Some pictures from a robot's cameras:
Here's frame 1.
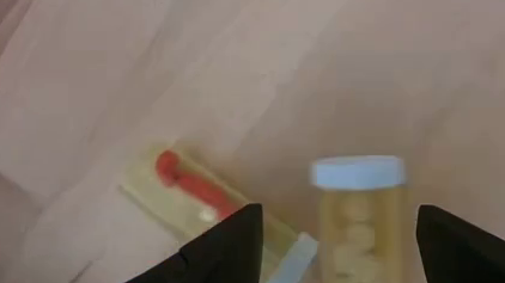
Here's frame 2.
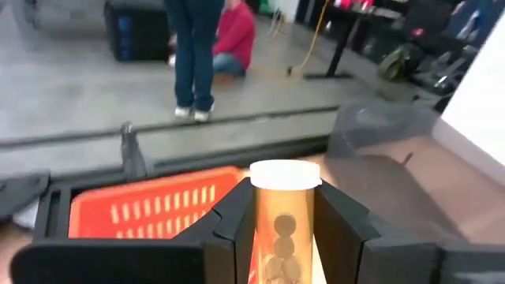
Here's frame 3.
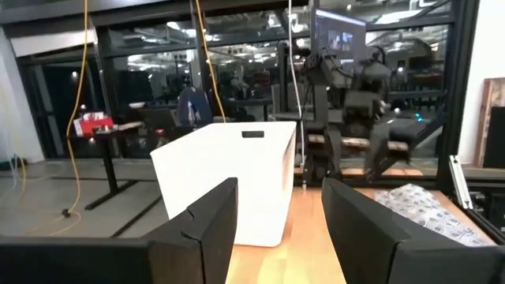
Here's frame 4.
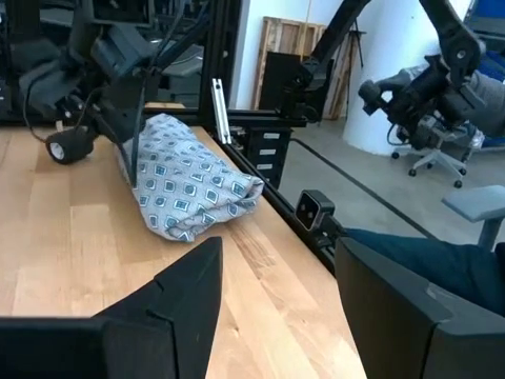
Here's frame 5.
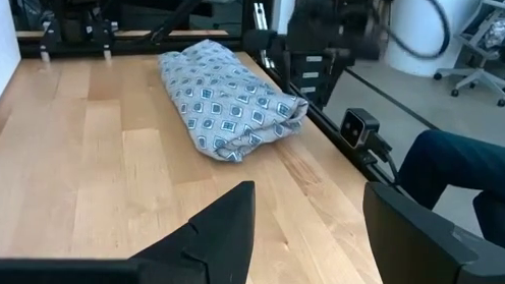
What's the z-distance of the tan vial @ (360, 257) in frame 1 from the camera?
13.8 cm
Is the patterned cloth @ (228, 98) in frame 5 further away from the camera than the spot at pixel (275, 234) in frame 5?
yep
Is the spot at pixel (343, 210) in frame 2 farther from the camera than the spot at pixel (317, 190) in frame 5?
nope
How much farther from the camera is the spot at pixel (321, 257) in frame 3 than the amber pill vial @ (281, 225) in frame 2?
42.7 cm
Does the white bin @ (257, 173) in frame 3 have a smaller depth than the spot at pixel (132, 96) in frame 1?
nope
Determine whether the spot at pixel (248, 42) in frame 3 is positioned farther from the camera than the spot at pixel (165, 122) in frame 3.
yep
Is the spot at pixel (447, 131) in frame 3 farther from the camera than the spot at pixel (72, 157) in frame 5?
yep
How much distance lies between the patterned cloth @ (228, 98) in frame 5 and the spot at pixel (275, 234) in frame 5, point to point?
20.8 cm
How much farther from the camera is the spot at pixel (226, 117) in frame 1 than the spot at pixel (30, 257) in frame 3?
11.6 cm
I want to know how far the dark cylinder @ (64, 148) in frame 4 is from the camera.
53.5 cm
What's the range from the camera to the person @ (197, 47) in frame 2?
156.6 cm
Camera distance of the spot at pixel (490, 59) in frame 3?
328.7 cm
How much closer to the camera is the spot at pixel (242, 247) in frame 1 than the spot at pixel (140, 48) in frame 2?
225.3 cm
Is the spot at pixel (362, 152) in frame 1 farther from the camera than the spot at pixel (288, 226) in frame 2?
yep
